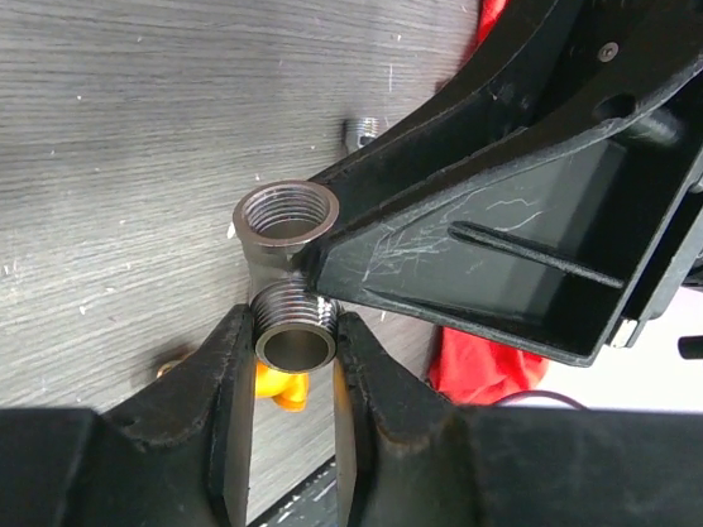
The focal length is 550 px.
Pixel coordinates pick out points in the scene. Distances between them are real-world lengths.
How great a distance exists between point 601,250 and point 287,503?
11.59 inches

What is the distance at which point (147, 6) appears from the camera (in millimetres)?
191

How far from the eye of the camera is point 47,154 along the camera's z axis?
17.3cm

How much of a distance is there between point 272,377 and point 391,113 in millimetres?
186

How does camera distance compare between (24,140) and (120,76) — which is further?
(120,76)

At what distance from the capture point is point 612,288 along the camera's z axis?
14.6cm

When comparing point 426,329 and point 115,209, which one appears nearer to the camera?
point 115,209

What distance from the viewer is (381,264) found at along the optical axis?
12.9 cm

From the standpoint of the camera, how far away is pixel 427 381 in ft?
1.72

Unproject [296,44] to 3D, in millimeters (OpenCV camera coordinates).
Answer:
(-27, -107, 264)

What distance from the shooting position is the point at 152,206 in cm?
21.5

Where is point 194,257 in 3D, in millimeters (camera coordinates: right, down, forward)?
(-71, -3, 241)

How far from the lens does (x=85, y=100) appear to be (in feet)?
0.59

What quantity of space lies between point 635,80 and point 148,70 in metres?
0.16

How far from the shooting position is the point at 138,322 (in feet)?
0.73

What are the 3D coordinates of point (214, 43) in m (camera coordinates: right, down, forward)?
(-0.057, -0.092, 0.221)

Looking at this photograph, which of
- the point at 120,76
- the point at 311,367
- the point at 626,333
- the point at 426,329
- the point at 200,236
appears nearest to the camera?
the point at 311,367

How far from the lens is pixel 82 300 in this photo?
198 mm

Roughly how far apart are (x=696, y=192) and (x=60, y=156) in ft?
0.63

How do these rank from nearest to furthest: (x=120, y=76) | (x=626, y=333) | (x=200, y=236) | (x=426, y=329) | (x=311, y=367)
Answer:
(x=311, y=367) < (x=626, y=333) < (x=120, y=76) < (x=200, y=236) < (x=426, y=329)

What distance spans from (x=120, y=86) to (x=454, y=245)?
136mm

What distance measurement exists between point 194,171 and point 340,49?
11.8 cm

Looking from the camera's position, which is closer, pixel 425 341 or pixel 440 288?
pixel 440 288
